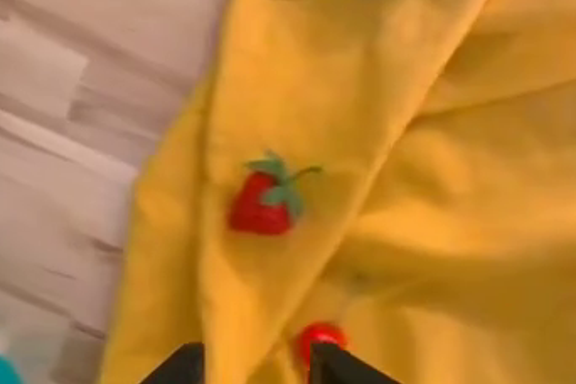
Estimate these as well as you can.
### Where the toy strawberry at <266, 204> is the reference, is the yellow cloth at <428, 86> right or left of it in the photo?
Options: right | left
right

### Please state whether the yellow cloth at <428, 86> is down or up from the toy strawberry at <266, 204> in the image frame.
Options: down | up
up

